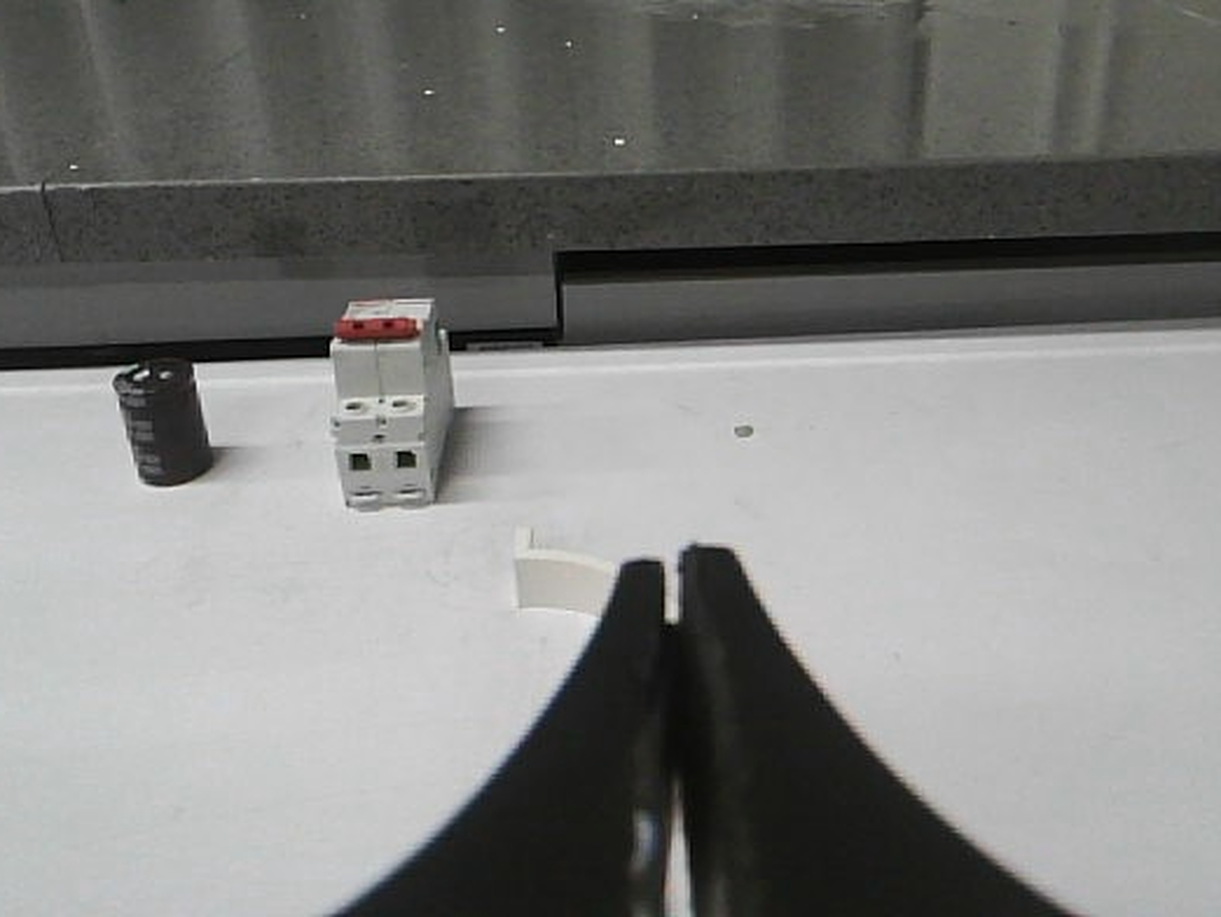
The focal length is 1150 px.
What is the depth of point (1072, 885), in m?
0.305
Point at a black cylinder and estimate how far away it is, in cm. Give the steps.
Pixel: (155, 391)
Endpoints: (148, 360), (182, 482)
Span in pixels = sqrt((182 - 148)^2 + (482 - 360)^2) = 127 px
Actual span ≈ 5.4 cm
Distance from the camera = focal length * actual span / span in pixels = 1150 * 5.4 / 127 = 48.9 cm
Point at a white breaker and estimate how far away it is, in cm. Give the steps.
Pixel: (389, 349)
Endpoints: (389, 300), (395, 503)
Span in pixels = sqrt((395 - 389)^2 + (503 - 300)^2) = 203 px
Actual span ≈ 8.3 cm
Distance from the camera = focal length * actual span / span in pixels = 1150 * 8.3 / 203 = 47.0 cm
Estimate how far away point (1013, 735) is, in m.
0.352
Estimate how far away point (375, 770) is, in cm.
34.5
